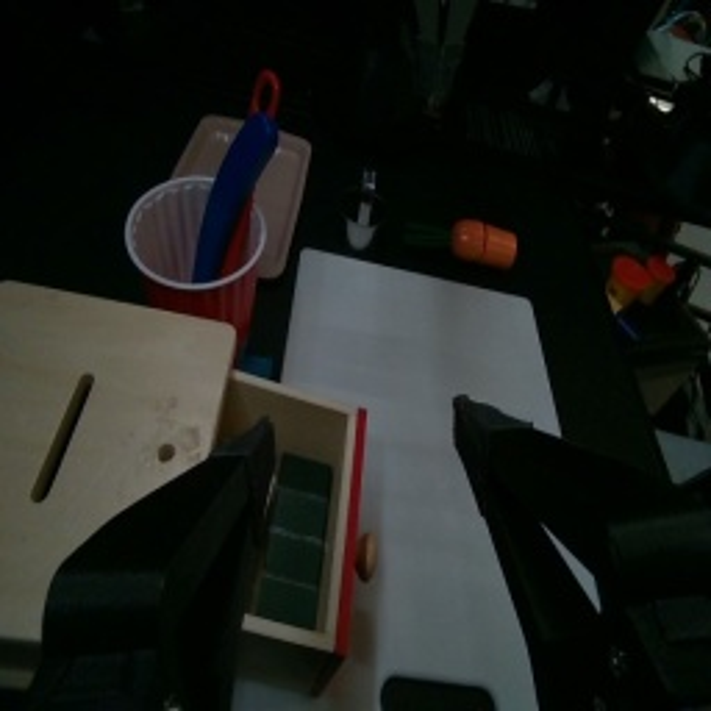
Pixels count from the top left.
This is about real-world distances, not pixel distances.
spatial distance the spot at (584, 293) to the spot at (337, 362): 13.2 inches
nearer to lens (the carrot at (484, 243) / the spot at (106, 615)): the spot at (106, 615)
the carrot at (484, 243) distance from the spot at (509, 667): 13.4 inches
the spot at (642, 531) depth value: 2.9 inches
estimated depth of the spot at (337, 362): 16.5 inches
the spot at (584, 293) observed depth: 21.4 inches
